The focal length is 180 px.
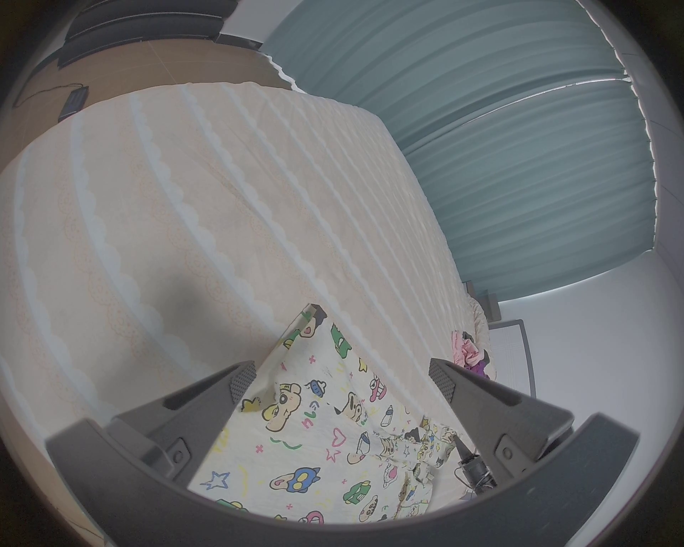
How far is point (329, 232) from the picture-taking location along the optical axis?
27.3cm

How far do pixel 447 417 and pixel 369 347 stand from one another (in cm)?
53.5

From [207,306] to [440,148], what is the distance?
153.9 cm

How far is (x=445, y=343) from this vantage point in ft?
1.911

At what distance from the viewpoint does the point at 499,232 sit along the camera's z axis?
3.998ft

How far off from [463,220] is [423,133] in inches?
29.40

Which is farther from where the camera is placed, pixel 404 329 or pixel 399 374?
pixel 404 329

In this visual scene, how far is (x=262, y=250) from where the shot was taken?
7.30 inches

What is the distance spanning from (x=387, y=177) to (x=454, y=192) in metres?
1.018

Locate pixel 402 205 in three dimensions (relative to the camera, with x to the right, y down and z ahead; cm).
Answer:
(21.2, -23.5, 59.4)

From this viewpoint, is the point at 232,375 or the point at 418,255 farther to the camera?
the point at 418,255

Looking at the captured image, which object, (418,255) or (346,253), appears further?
(418,255)

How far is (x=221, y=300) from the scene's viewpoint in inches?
5.61

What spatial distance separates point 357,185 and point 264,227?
272mm

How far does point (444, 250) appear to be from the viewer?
3.196ft

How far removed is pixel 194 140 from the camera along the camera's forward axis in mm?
145

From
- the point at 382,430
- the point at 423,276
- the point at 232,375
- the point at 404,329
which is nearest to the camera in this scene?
the point at 232,375

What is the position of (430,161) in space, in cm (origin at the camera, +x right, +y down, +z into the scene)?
(66.2, -82.5, 114.7)

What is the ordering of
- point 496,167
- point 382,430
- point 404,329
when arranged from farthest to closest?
point 496,167, point 404,329, point 382,430

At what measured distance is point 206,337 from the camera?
125 mm

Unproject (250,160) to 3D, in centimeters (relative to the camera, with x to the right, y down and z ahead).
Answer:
(-11.5, -14.5, 19.9)

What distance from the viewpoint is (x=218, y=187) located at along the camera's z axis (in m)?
0.162

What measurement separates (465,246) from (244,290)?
1762 mm
